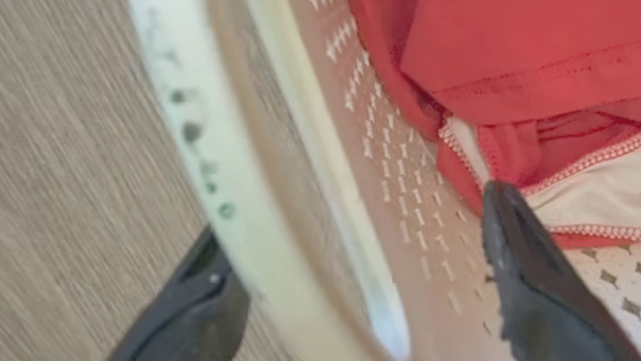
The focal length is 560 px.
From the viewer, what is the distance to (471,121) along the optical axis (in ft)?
0.576

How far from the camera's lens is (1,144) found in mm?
253

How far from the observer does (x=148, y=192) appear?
258 mm

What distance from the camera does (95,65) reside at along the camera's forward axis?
23.8 centimetres

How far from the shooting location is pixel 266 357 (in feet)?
0.937

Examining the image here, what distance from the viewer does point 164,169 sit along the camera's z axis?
254mm

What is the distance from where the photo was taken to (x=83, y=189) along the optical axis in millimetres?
259

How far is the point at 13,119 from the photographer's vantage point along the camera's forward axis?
24.9 cm

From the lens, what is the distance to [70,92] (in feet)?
0.797
